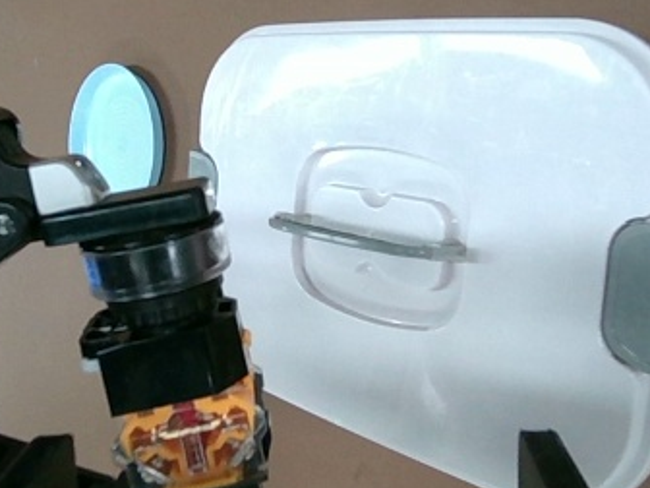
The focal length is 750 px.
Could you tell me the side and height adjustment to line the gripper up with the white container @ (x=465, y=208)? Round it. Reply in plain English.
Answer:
Pointing the fingers straight at the white container calls for a shift of 7 centimeters right and 2 centimeters up.
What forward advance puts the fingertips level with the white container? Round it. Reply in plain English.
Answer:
Along the gripper's pointing direction, the white container lies ahead of the fingertips by 22 centimeters.
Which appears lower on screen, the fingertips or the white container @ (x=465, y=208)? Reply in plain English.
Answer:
The fingertips are lower in the image.
